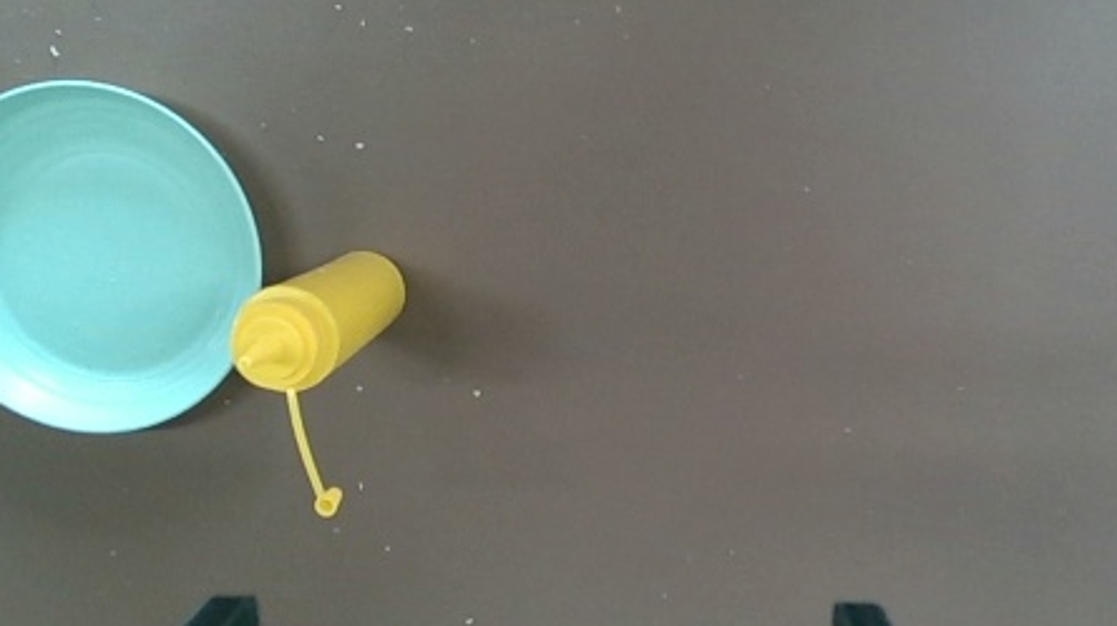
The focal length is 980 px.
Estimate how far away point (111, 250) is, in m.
0.556
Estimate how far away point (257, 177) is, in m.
0.553
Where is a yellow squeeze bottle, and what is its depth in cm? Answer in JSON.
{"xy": [315, 318], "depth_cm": 42.6}
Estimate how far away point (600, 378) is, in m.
0.569
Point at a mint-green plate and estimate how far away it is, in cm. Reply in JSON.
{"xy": [86, 247], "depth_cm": 55.5}
